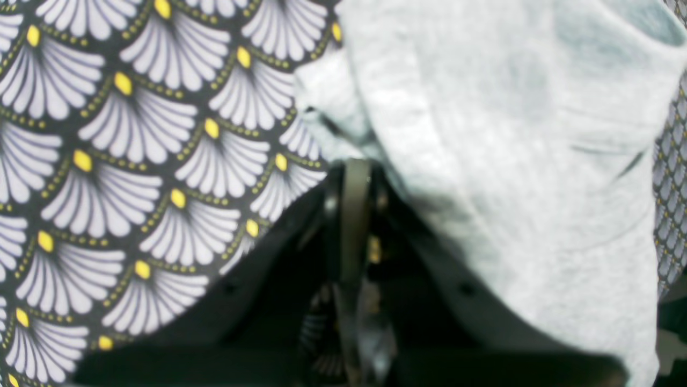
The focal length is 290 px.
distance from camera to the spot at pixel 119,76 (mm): 92
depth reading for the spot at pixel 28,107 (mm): 84
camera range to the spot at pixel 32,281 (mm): 89
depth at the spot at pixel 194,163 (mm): 102
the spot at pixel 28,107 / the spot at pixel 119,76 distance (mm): 26
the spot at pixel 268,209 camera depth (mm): 113
